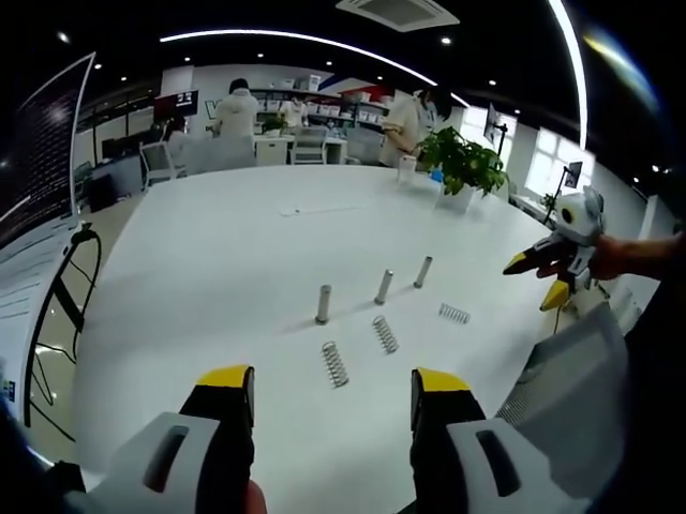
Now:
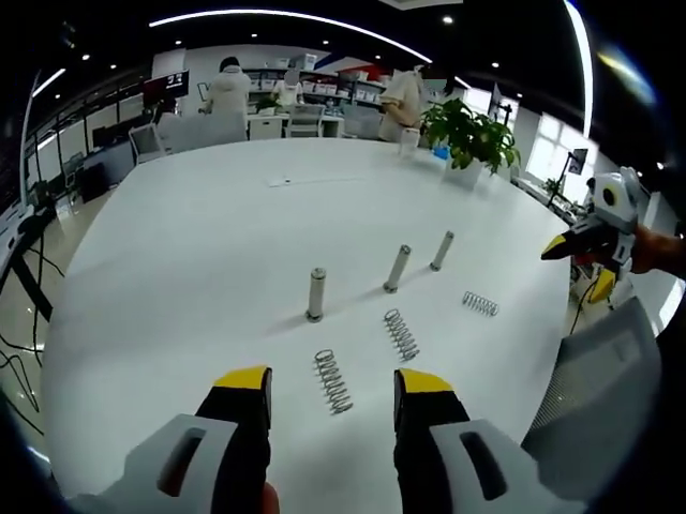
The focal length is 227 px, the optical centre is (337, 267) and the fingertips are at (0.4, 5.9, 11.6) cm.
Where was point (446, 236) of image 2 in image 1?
[426, 259]
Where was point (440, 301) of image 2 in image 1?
[419, 312]
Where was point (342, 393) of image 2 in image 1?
[341, 372]
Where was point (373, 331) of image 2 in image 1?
[365, 332]
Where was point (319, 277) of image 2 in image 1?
[326, 292]
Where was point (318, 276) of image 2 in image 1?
[326, 291]
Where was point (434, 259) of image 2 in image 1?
[417, 279]
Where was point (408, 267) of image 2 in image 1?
[393, 285]
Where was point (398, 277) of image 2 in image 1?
[385, 293]
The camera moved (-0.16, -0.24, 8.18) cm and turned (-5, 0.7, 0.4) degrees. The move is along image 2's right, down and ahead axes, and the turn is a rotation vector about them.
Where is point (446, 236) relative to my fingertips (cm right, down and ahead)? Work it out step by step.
Match in image 1: (426, 259)
Lens distortion: too large to triangulate
Estimated depth ≈ 26.6 cm
Right of the camera ≈ 14.0 cm
Down from the camera ≈ -4.0 cm
Offset = (right, down, depth) − fingertips = (14.0, -4.0, 26.6) − (0.4, 5.9, 11.6) = (13.6, -9.9, 15.0) cm
Is that point where the fingertips would close? no
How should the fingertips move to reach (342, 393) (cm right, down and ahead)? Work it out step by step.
Match in image 1: (341, 372)
Lens distortion: noticeable, but triangulation still works here
Corrected for the turn = (341, 372) rotated by (5, -0.7, -0.4) degrees = (339, 349)
Disparity in y = 349 − 393 = -44 px
Pixels from centre = 349 − 267 = 82 px
Depth = (focal length × move down − pixels from centre × move ahead) / disparity = (227 × (-0.24) − 82 × 8.18) / (-44) = (-54.48 − 670.76) / (-44) = -725.24 / (-44) = 16.5 cm
Right of the camera ≈ 0.4 cm
Down from the camera ≈ 10.3 cm
Offset = (right, down, depth) − fingertips = (0.4, 10.3, 16.5) − (0.4, 5.9, 11.6) = (0.0, 4.4, 4.9) cm
Is that point where the fingertips would close? no
